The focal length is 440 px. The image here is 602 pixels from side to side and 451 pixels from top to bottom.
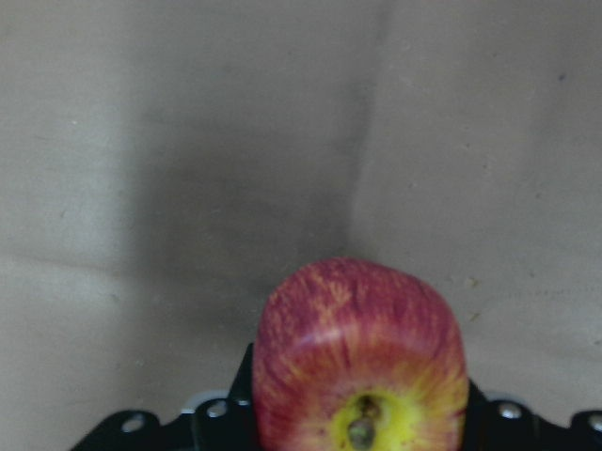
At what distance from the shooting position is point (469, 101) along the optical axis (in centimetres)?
15.0

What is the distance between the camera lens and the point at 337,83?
0.151 metres

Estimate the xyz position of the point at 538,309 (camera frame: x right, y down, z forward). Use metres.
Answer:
(0.089, 0.033, 0.170)

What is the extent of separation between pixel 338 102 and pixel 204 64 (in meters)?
0.048

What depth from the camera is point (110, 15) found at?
150 mm

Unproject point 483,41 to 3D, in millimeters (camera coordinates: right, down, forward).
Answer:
(58, -61, 145)

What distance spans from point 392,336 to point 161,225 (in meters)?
0.104

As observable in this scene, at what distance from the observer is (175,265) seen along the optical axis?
17.4cm

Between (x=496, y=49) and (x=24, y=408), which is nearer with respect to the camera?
(x=496, y=49)

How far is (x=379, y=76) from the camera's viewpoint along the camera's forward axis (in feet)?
0.492

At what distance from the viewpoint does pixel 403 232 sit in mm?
165

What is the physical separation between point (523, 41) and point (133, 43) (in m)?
0.132

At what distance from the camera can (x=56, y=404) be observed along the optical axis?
7.75 inches

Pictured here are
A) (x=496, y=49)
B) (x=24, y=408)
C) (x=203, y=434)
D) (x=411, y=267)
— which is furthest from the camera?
(x=24, y=408)

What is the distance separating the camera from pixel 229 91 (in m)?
0.154

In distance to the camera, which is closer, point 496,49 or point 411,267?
point 496,49

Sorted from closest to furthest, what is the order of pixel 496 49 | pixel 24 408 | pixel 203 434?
1. pixel 203 434
2. pixel 496 49
3. pixel 24 408

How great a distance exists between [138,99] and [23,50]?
0.143 feet

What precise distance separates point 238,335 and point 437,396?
0.312ft

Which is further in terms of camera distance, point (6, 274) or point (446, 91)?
point (6, 274)

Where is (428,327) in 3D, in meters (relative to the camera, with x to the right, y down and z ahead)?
(0.030, 0.026, 0.110)

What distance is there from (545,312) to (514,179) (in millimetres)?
55

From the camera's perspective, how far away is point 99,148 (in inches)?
6.42
